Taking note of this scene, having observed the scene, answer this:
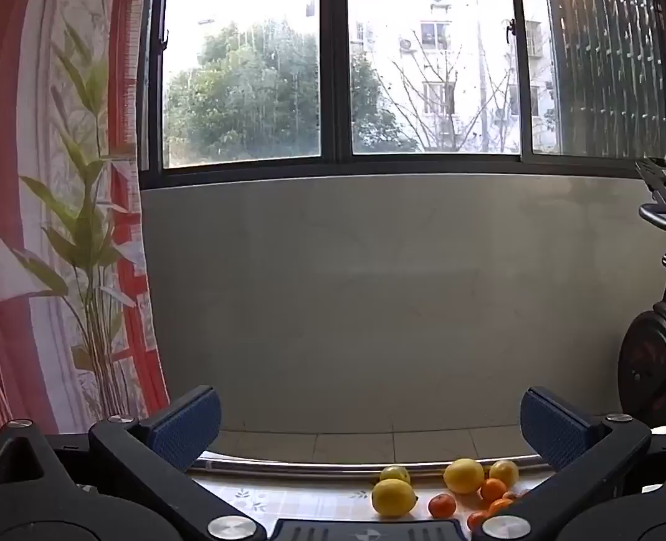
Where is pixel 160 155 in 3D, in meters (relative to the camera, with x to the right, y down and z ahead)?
(-0.709, -0.468, 1.778)

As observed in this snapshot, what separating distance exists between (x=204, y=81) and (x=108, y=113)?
90.2 centimetres

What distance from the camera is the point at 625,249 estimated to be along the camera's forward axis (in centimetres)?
153.9

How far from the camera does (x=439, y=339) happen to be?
65.47 inches

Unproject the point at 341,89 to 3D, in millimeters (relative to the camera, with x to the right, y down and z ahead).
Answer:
(26, -692, 1695)

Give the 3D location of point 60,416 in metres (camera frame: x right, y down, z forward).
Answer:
(-0.561, 0.290, 0.799)

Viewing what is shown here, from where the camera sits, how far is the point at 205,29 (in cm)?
170.6

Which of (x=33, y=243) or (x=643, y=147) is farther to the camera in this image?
(x=643, y=147)

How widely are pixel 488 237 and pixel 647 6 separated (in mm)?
1395

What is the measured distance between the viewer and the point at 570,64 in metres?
1.61

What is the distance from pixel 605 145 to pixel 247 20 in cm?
156.6

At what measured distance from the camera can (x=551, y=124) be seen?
5.424 feet

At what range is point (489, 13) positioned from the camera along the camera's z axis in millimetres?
1586

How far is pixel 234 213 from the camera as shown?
165.5cm

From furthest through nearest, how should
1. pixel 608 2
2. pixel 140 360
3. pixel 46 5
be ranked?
pixel 608 2 > pixel 140 360 > pixel 46 5

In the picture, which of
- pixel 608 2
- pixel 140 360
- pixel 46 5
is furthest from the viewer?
pixel 608 2

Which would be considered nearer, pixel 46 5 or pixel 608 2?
pixel 46 5

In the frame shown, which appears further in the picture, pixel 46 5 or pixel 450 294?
pixel 450 294

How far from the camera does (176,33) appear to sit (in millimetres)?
1718

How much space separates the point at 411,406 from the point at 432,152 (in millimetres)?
976

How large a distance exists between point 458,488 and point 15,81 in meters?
1.04

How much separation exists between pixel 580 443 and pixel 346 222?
60.77 inches

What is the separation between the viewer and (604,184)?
1510mm
